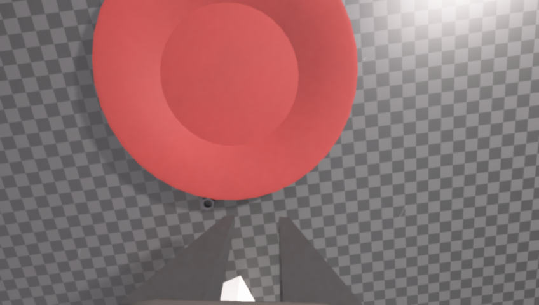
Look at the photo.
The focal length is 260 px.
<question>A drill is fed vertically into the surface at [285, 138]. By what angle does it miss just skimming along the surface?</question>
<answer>66°</answer>
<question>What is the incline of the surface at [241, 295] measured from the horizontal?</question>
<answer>89°</answer>
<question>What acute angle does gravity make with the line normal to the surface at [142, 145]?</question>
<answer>21°</answer>
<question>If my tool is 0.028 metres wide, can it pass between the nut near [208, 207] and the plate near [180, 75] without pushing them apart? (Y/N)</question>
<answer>N</answer>
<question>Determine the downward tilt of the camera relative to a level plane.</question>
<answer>78°</answer>
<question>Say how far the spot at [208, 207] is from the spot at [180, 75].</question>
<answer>0.102 metres</answer>
